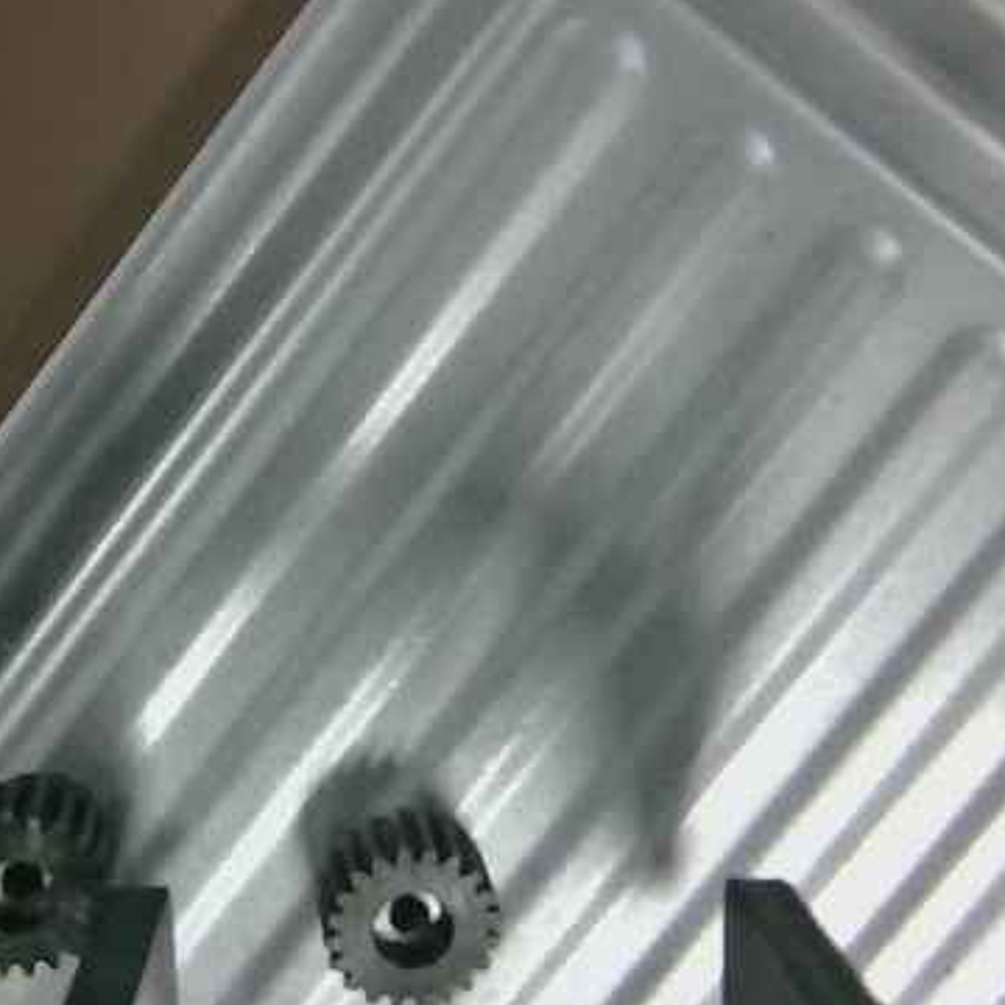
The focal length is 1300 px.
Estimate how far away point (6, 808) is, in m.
0.15
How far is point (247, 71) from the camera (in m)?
0.16
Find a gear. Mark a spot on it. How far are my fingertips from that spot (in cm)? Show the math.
Where the fingertips would meet: at (444, 945), depth ≈ 16.0 cm
Gear: at (408, 903), depth ≈ 16.0 cm
Ahead = object depth − fingertip depth = 16.0 − 16.0 = 0.0 cm
Right of the fingertips ≈ -0.4 cm
Down from the fingertips ≈ -0.5 cm
Distance = √(ahead² + right² + down²) = √(0.0² + (-0.4)² + (-0.5)²) = 0.6 cm
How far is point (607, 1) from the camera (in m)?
0.15
